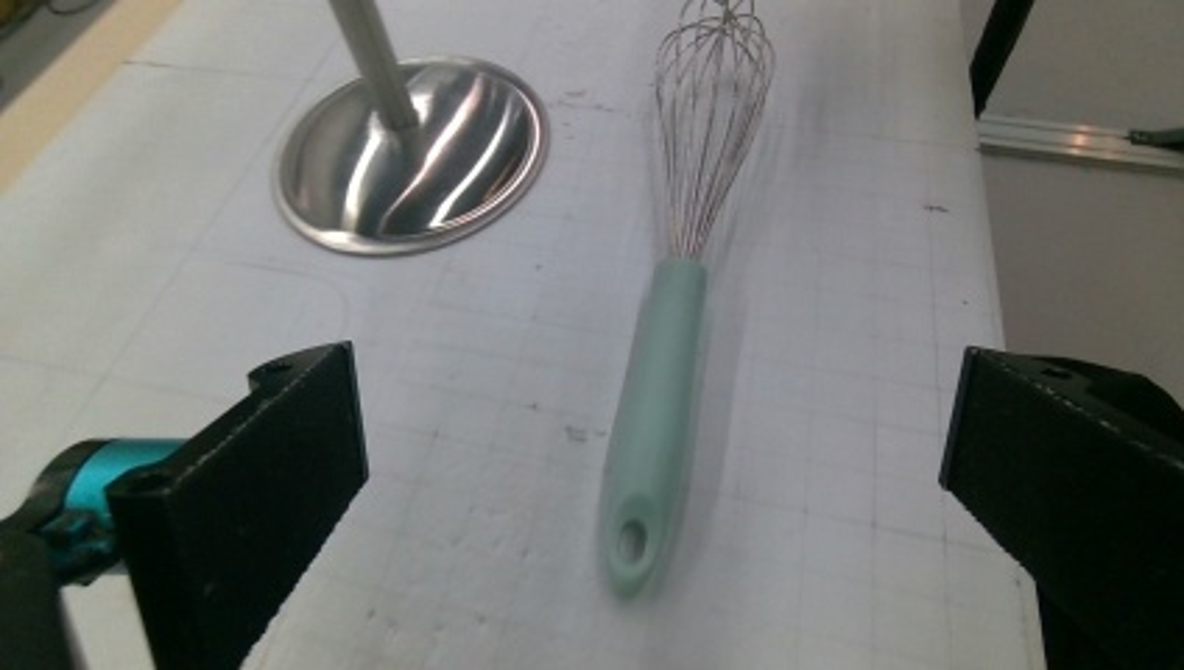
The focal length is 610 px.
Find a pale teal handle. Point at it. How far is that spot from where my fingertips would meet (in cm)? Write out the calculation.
Where the fingertips would meet: pixel (643, 375), depth ≈ 11.4 cm
Pale teal handle: pixel (654, 411), depth ≈ 21.8 cm
Forward = object depth - fingertip depth = 21.8 - 11.4 = 10.4 cm
Right of the fingertips ≈ 1.3 cm
Down from the fingertips ≈ 2.0 cm
Distance = √(forward² + right² + down²) = √(10.4² + 1.3² + 2.0²) = 10.7 cm
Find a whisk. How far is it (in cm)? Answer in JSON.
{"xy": [713, 76], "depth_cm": 34.1}
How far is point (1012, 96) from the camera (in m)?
1.15
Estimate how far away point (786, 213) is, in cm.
28.8
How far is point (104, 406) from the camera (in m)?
0.26
